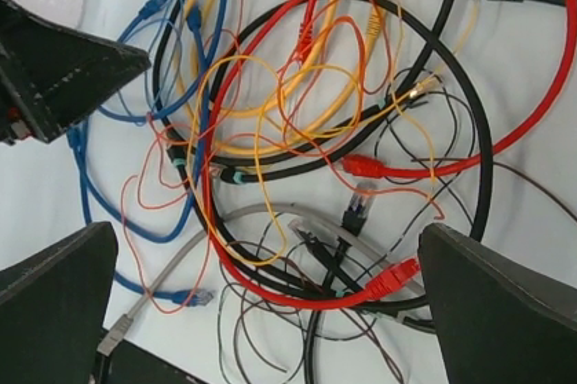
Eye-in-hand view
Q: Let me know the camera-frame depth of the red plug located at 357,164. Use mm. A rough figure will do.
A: 362 millimeters.
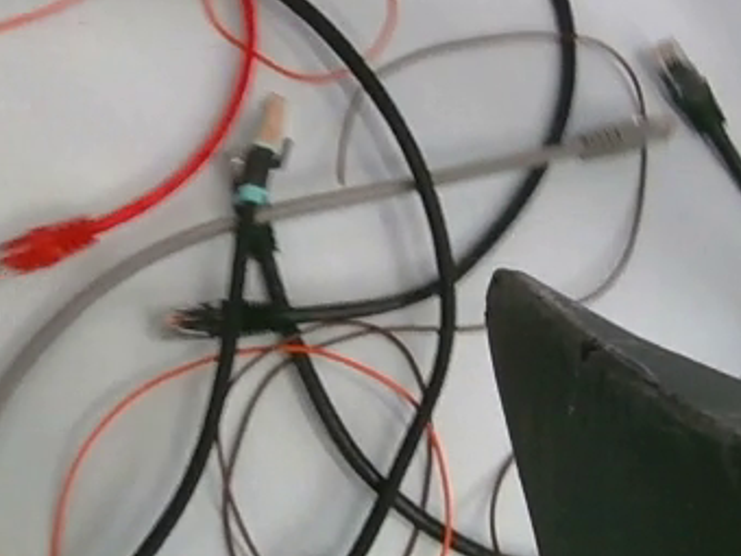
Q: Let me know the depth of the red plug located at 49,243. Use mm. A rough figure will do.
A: 306 millimeters.
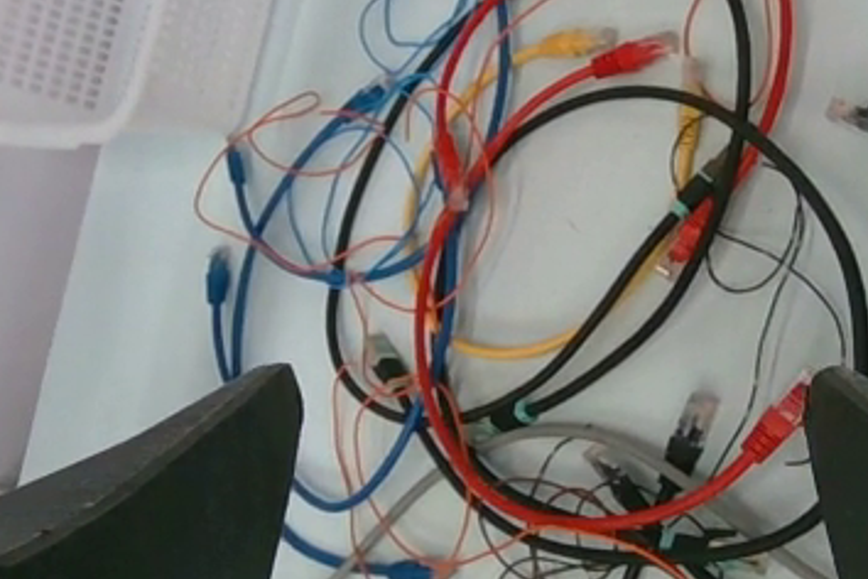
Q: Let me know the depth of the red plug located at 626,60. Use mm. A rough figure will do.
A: 477 millimeters.
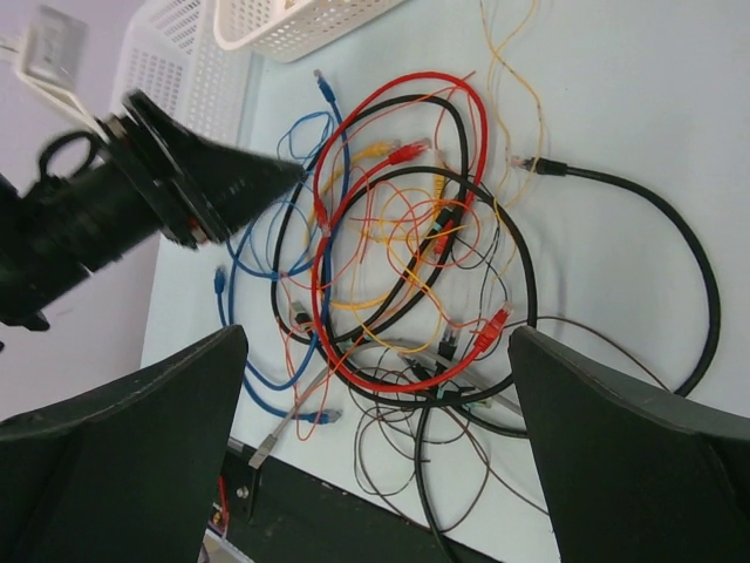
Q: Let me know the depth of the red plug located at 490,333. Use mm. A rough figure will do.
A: 349 millimeters.
